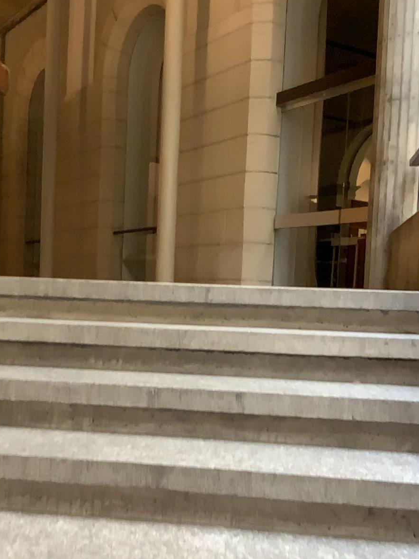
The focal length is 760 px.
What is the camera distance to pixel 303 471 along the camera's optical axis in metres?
1.87

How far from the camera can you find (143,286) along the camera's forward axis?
9.48 ft

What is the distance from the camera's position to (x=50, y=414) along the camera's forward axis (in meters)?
2.22

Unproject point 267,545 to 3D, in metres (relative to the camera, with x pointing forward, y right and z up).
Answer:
(1.72, 0.13, -0.61)

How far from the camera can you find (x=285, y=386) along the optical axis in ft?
7.40

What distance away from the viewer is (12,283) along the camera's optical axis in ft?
9.43

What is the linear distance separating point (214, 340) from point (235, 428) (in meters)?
0.44

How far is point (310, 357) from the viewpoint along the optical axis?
8.14 ft

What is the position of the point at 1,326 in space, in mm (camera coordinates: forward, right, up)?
(2591, -718, -160)

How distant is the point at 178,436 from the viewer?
2.11 metres

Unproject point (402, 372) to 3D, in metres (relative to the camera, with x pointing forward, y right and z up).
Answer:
(2.40, 0.61, -0.29)

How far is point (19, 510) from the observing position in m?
1.84

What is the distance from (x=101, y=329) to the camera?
2.55 meters
